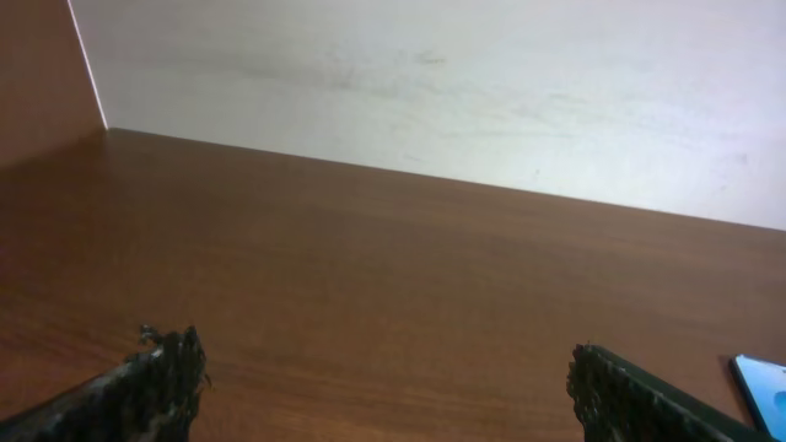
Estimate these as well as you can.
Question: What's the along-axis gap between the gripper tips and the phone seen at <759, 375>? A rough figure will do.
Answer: Only counting the approach direction, the phone seen at <759, 375> is forward of the fingertip plane by 0.17 meters.

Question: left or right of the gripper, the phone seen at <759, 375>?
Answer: The lateral correction needed for the phone seen at <759, 375> is to the right.

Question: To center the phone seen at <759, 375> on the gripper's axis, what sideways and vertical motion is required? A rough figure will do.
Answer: The alignment correction needed for the phone seen at <759, 375> in the gripper frame is 0.30 meters to the right and 0.19 meters down.

